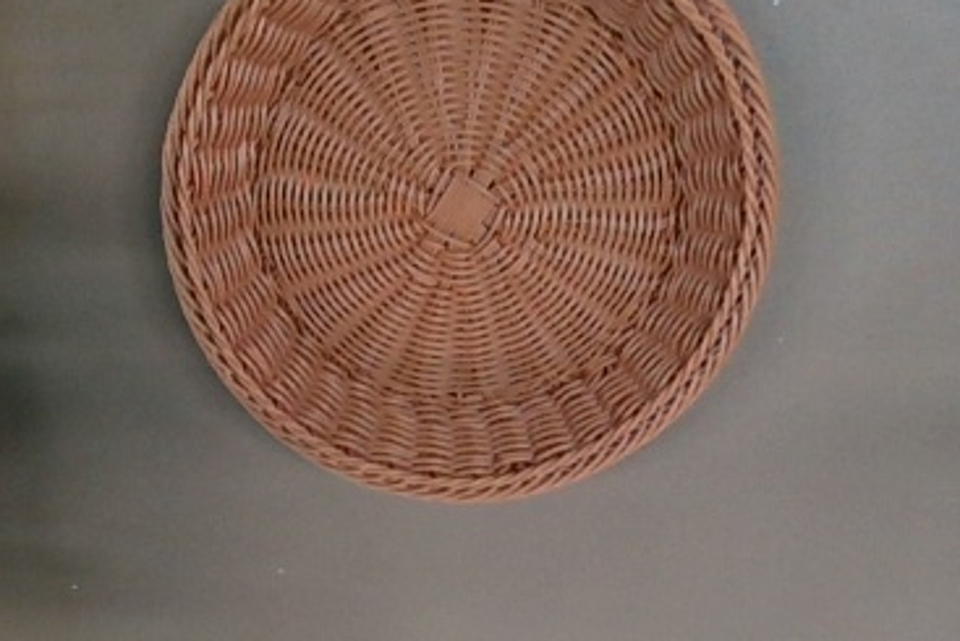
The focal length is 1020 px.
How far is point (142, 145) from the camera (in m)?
0.53
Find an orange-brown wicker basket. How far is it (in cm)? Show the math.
Location: (469, 145)
Opposite edges: (166, 188), (775, 188)
Apparent span = 775 − 166 = 609 px
Real span ≈ 28.8 cm
Depth = focal length × real span / apparent span = 1020 × 28.8 / 609 = 48.2 cm
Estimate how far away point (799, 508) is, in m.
0.58
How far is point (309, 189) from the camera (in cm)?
52.7
